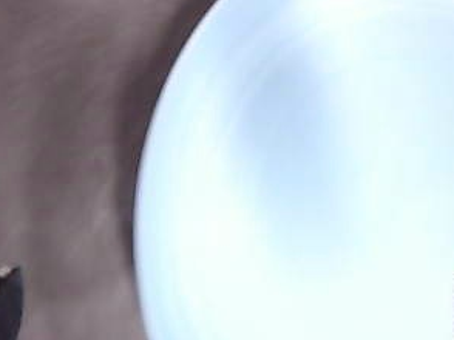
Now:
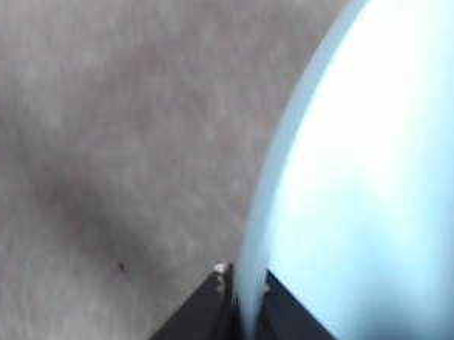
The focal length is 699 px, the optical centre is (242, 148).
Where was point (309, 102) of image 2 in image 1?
moved
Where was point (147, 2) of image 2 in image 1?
out of view
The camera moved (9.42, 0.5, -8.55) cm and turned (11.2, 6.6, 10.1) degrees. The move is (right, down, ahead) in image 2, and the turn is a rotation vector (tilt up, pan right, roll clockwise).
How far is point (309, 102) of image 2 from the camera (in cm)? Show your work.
Same point in image 1: it moved, so can't triangulate
Depth by eye ≈ 11.8 cm
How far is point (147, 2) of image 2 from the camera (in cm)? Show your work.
Same point in image 1: out of view, so can't triangulate
Depth by eye ≈ 38.1 cm
